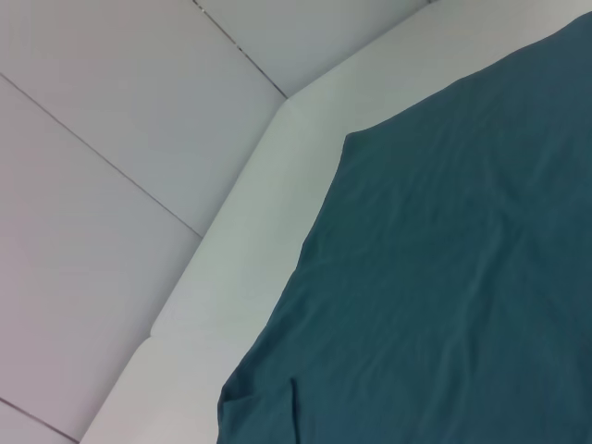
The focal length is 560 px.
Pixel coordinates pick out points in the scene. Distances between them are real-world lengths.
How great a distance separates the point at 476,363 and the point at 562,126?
0.724 feet

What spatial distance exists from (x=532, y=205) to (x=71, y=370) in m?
0.694

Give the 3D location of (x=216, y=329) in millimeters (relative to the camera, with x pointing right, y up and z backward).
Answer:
(-108, -135, -715)

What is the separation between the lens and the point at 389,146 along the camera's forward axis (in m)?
0.677

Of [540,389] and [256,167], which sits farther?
[256,167]

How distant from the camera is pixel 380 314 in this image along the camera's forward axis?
48.3 cm

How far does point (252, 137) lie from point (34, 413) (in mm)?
619

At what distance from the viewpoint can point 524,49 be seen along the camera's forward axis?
1.930ft

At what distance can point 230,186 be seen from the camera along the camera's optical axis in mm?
1078

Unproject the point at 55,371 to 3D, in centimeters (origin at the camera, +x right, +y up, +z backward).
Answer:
(-35.8, -21.4, -82.2)

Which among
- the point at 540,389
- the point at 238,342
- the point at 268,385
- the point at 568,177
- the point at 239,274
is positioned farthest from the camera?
the point at 239,274

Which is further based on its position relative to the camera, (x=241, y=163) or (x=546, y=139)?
(x=241, y=163)

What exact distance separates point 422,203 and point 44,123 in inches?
24.49

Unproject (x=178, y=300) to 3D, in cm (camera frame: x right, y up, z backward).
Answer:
(-19.5, -12.0, -88.8)

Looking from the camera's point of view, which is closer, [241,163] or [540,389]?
[540,389]

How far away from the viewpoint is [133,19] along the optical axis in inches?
39.68

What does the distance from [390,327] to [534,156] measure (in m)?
0.186

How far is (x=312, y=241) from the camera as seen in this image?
0.664 meters

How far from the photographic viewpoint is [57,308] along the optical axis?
83.8 centimetres

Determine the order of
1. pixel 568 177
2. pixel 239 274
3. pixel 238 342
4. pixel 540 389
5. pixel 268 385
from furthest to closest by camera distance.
1. pixel 239 274
2. pixel 238 342
3. pixel 268 385
4. pixel 568 177
5. pixel 540 389

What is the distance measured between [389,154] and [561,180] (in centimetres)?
25.7

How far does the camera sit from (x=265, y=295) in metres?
0.675

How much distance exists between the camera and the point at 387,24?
0.967m
